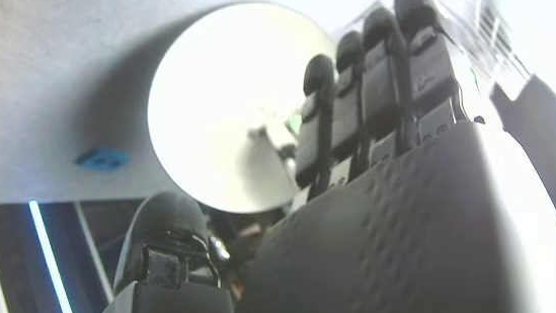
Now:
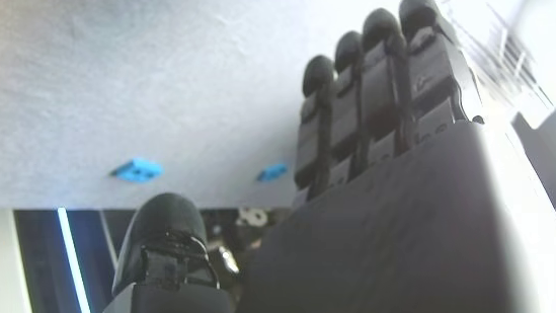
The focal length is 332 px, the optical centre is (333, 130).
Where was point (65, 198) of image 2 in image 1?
[27, 190]
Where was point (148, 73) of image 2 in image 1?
[97, 51]
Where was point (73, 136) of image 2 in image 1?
[23, 123]
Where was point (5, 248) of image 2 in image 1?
out of view
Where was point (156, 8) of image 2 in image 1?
out of view
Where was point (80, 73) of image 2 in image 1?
[19, 53]
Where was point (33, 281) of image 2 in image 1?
[8, 278]
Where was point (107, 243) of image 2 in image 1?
[86, 237]
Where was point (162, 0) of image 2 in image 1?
out of view
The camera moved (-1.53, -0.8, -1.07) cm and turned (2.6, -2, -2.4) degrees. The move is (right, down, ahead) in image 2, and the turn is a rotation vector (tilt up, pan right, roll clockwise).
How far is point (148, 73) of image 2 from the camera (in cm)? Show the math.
Same point in image 1: (97, 51)
Lens distortion: small
With the camera's turn undone = (97, 51) rotated by (-2.6, 2, 2.4) degrees = (119, 59)
Parallax in x = 119 − 148 = -29 px
Pixels from centre = 119 − 333 = -214 px
Depth = (focal length × move right − pixels from centre × move ahead) ÷ parallax = (332 × (-1.53) − (-214) × (-1.07)) ÷ (-29) = (-507.96 − 228.98) ÷ (-29) = -736.94 ÷ (-29) = 25.4 cm
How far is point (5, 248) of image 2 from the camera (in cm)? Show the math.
Same point in image 1: out of view, so can't triangulate
Depth ≈ 46.7 cm
